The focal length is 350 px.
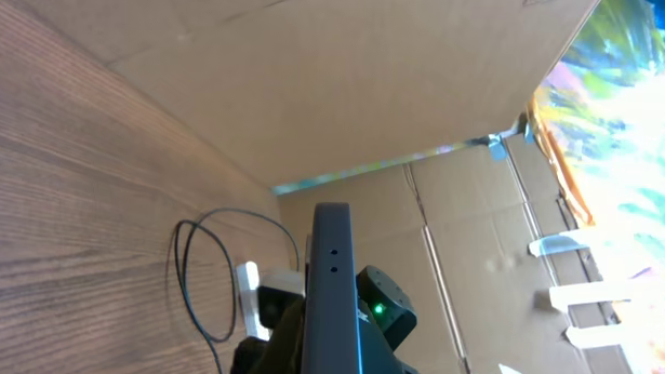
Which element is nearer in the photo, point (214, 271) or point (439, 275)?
point (214, 271)

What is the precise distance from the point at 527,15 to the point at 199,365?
0.744 meters

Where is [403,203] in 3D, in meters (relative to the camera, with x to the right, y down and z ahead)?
(0.222, 0.052, 1.096)

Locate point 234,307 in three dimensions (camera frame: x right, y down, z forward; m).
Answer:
(-0.183, 0.224, 0.650)

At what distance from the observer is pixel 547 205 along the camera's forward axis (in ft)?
3.347

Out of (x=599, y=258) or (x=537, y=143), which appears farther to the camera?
(x=537, y=143)

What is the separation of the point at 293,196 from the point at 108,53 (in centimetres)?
75.5

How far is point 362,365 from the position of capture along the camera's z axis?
61mm

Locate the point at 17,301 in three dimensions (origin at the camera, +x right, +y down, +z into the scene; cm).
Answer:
(-25.5, 9.3, 28.3)

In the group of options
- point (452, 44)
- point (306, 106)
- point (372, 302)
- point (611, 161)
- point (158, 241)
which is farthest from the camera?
point (611, 161)

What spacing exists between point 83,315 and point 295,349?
1.218 feet

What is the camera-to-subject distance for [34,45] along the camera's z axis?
366 mm

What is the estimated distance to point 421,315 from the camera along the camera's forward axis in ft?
3.286

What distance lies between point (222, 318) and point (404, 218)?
0.648 metres

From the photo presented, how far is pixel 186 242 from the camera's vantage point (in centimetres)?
55.1

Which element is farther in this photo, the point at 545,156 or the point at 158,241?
the point at 545,156

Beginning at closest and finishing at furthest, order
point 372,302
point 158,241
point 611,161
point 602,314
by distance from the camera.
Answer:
1. point 372,302
2. point 158,241
3. point 602,314
4. point 611,161

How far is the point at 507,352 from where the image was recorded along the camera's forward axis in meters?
0.936

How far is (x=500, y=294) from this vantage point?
978 mm

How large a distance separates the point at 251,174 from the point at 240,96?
0.364 metres

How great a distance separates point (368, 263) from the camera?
3.498 feet

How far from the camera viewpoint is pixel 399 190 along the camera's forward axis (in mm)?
1110

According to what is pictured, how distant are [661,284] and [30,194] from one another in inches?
52.18
